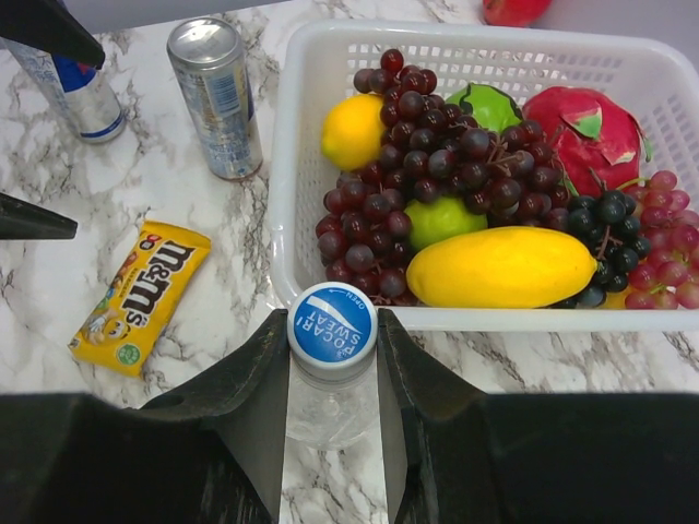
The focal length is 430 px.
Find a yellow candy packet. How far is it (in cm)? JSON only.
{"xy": [117, 337], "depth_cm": 31.5}
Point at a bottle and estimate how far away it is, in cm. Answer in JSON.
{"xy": [331, 322], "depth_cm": 12.9}
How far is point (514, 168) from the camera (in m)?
0.296
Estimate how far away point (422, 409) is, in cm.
6.7
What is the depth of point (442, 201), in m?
0.318
